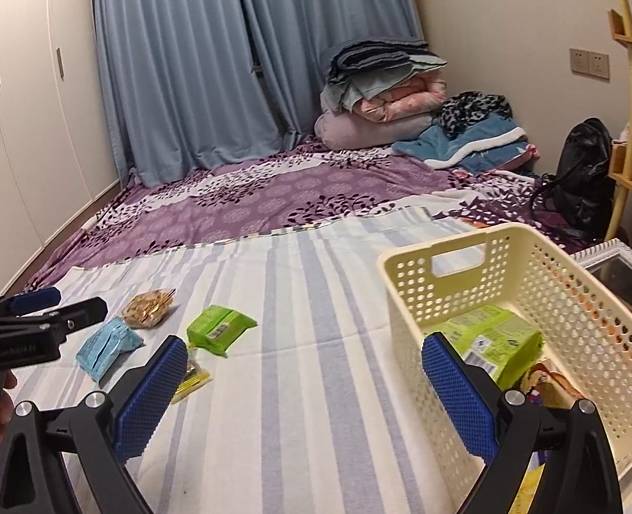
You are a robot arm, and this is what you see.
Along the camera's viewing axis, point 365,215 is 796 millimetres out.
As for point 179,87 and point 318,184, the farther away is point 179,87.
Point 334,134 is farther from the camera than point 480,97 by 346 millimetres.
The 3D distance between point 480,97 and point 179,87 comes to 1459 millimetres.
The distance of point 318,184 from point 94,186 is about 1134 millimetres.
